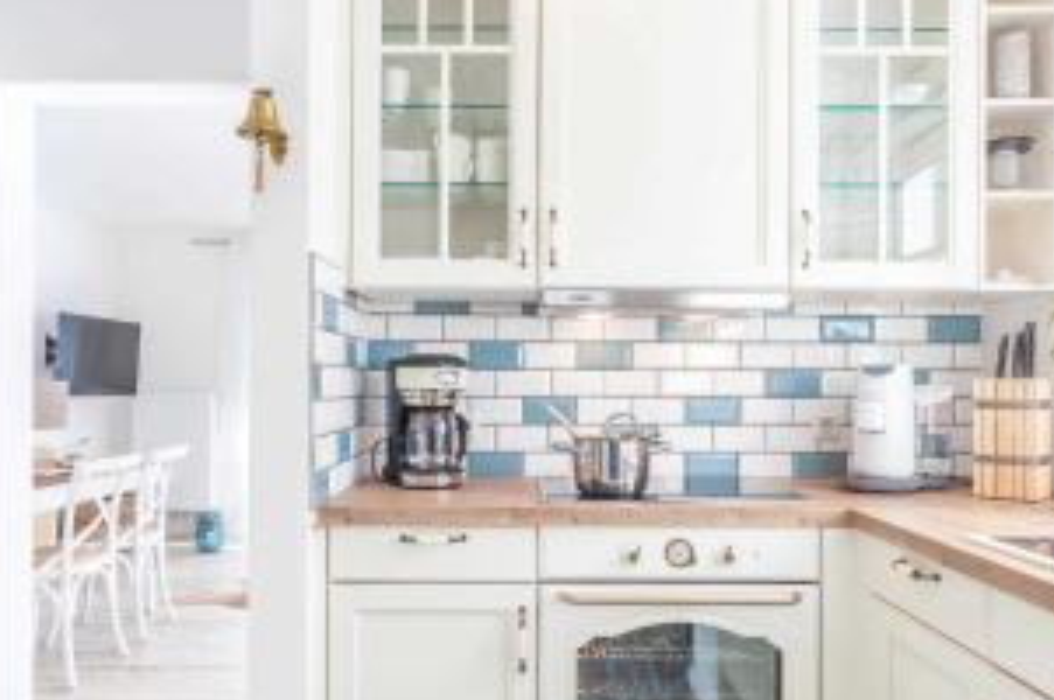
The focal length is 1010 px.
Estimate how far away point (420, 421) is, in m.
2.422
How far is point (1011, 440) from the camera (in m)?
2.299
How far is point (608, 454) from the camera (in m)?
2.289
